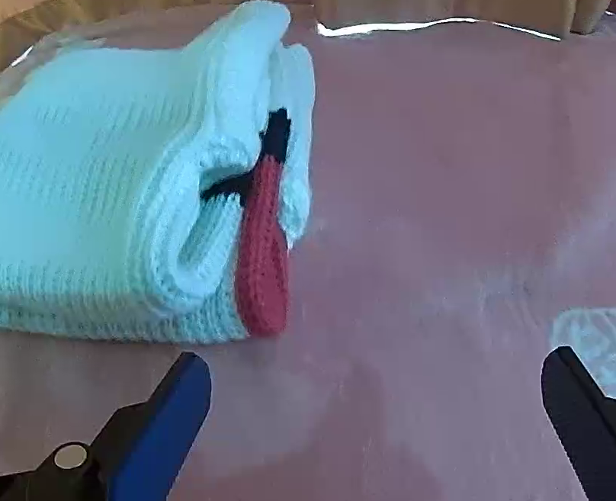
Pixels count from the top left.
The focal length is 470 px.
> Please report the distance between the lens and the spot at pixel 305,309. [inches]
7.9 inches
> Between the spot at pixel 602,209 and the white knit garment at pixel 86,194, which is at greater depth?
The spot at pixel 602,209
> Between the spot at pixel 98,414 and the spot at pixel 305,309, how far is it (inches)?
4.0 inches
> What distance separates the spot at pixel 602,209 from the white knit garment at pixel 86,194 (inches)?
10.2 inches
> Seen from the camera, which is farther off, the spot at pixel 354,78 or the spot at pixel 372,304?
The spot at pixel 354,78
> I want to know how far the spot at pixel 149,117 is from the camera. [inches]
7.7 inches
